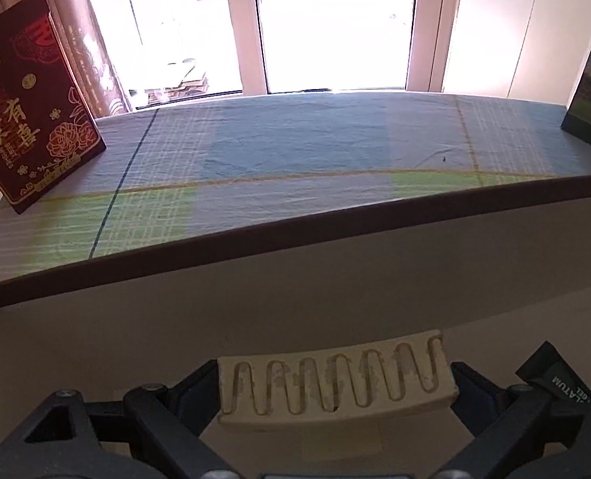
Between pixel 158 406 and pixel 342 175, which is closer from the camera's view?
pixel 158 406

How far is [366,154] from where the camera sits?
11.93 inches

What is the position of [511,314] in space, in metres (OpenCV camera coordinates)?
(0.127, 0.043, 0.207)

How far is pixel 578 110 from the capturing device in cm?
28.9

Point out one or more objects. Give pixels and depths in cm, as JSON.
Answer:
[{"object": "wavy groove", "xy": [334, 385], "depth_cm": 11.9}, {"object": "open cardboard box", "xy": [292, 273], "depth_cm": 13.4}, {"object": "red gift box", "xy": [19, 108], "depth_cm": 24.3}, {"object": "plaid cloth", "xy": [292, 156], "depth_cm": 30.8}]

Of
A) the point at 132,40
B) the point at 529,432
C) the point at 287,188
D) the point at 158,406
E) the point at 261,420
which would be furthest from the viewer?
the point at 132,40

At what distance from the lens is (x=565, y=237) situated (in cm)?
14.7

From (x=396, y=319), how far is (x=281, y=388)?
0.078m

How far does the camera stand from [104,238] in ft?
0.904

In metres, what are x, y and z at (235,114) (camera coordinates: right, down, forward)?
(-0.056, -0.115, 0.351)

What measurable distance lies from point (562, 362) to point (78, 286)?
9.50 inches

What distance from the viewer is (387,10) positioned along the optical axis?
44.28 inches

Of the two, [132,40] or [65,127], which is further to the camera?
[132,40]

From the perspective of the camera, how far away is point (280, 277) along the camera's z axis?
0.136 metres

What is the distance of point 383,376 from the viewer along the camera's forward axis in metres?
0.120

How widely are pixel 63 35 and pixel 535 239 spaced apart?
1.075 meters

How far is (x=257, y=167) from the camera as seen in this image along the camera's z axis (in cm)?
30.3

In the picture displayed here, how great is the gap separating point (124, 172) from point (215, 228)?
4.53 inches
